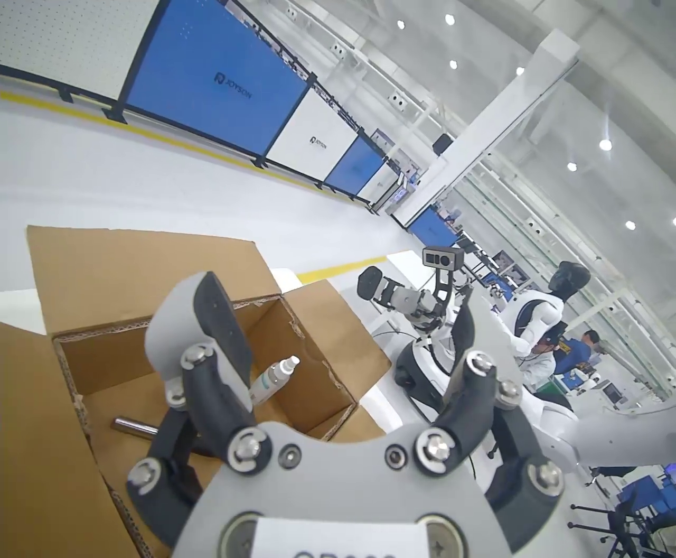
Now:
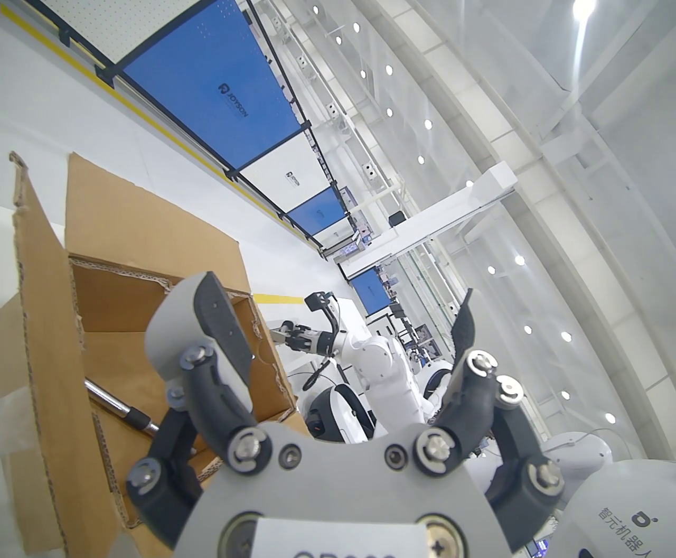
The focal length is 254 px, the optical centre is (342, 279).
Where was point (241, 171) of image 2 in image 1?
[267, 155]
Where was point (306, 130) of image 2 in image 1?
[314, 84]
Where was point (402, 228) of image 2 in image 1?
[451, 152]
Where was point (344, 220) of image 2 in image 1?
[384, 166]
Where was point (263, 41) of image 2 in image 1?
[236, 8]
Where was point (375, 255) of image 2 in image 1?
[428, 192]
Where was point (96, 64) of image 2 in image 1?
[103, 107]
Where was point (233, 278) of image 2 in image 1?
[256, 283]
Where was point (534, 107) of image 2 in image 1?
out of view
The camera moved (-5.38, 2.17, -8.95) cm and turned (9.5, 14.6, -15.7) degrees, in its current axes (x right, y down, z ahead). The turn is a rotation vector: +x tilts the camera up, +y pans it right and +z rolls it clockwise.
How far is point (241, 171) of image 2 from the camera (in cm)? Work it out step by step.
Match in image 1: (267, 155)
Lens distortion: small
Corrected for the turn = (267, 155) rotated by (-9.5, -14.6, 15.7) degrees = (232, 170)
Shift in x = 232 - 241 = -9 px, too small to triangulate
Depth by eye ≈ 288.3 cm
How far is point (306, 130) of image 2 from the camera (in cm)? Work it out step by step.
Match in image 1: (314, 84)
Lens distortion: too large to triangulate
Depth by eye ≈ 283.2 cm
